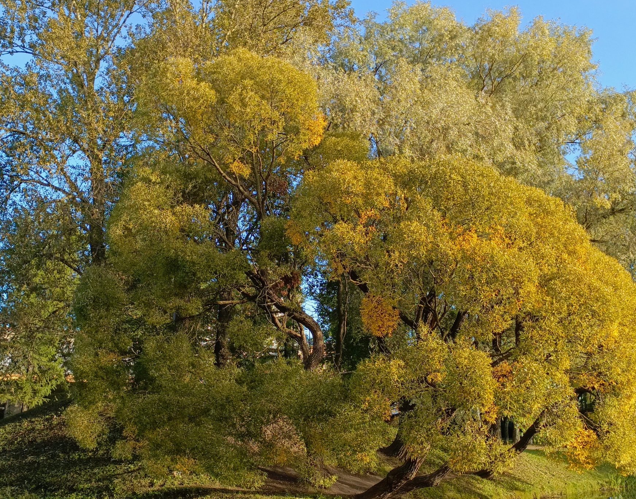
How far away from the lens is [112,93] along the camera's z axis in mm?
25890

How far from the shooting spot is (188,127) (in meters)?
18.8

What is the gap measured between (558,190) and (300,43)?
10.5 meters

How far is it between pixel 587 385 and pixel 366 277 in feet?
19.0

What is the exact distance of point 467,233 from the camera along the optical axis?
1469cm

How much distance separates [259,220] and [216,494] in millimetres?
8160

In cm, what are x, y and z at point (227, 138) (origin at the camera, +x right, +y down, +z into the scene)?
(-248, -307, 1825)

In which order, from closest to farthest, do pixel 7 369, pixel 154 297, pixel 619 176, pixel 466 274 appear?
pixel 466 274 → pixel 154 297 → pixel 619 176 → pixel 7 369

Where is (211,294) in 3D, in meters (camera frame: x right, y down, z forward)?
(-3.14, 1.35, 19.51)

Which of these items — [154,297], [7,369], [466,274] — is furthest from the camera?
[7,369]

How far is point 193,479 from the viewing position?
804 inches

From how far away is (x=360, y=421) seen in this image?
572 inches

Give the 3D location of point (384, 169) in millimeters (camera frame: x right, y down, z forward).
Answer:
(1659, -1985, 16253)

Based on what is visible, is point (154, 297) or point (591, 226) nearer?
point (154, 297)

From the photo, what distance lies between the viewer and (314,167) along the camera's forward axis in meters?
19.2

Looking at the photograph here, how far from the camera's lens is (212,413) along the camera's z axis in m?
16.7

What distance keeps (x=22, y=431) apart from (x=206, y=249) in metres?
13.3

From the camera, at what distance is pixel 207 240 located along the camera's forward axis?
60.9 ft

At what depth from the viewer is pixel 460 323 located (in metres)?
15.5

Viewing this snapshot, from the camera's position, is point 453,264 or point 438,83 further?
point 438,83

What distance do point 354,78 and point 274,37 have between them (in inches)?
287

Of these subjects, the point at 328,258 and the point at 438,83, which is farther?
the point at 438,83

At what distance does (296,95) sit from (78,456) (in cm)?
1420
